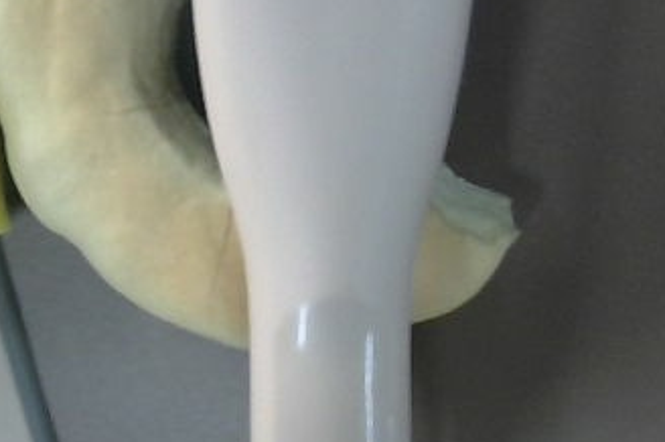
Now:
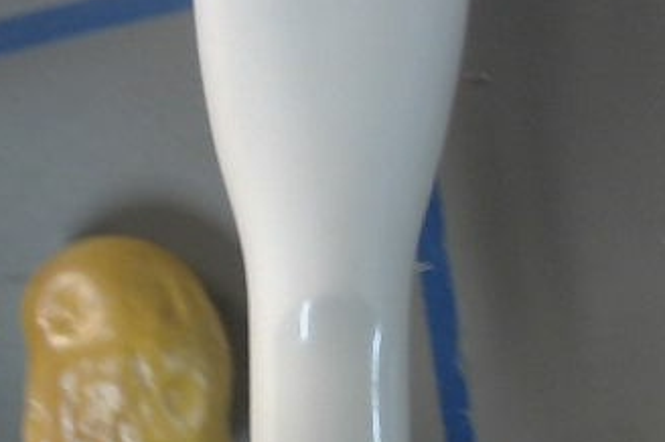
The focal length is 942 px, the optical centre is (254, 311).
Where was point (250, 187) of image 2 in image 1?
moved
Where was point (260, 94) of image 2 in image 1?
moved
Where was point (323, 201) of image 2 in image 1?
moved
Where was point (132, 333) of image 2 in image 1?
out of view
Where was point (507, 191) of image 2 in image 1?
out of view
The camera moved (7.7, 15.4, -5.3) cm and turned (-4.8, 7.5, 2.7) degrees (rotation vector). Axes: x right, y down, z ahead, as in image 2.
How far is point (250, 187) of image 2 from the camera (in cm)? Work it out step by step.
Same point in image 1: it moved, so can't triangulate
Estimated depth ~ 13.2 cm
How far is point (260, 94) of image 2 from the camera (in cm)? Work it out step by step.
Same point in image 1: it moved, so can't triangulate
Estimated depth ~ 12.7 cm
